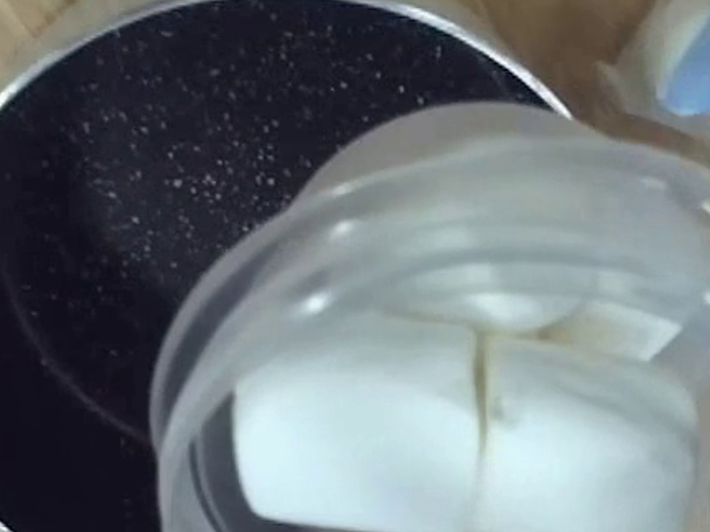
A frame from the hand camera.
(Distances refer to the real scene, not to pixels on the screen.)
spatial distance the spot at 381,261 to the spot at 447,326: 1.3 centimeters
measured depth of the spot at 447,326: 17.4 centimeters
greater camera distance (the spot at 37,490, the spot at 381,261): the spot at 37,490
